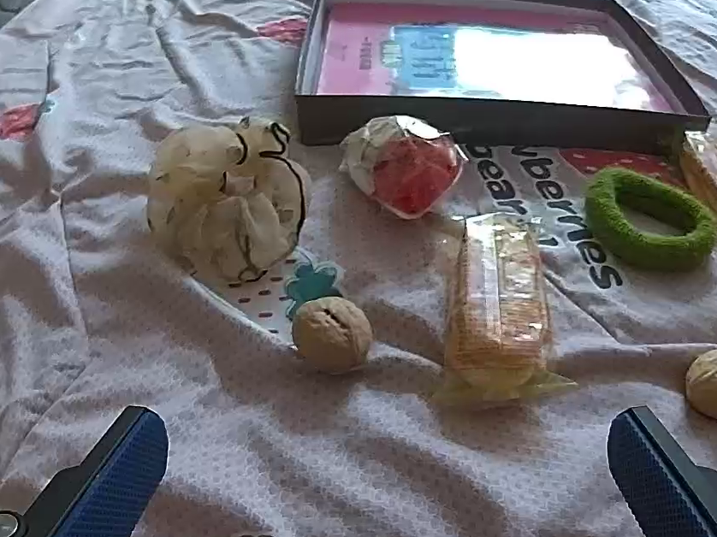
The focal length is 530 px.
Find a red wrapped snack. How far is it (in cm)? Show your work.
Pixel: (405, 174)
Edge pixels: (371, 199), (427, 124)
Apparent span = √((427 - 371)² + (199 - 124)²) = 94 px
True span ≈ 5.2 cm
Depth = focal length × true span / apparent span = 530 × 5.2 / 94 = 29.3 cm
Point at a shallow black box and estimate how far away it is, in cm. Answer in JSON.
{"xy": [491, 128], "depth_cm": 32.5}
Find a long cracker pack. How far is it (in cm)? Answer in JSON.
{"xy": [497, 306], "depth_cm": 21.8}
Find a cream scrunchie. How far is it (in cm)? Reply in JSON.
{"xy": [226, 203], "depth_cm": 25.6}
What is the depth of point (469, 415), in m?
0.201
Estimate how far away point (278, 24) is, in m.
0.441
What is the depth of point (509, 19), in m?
0.457
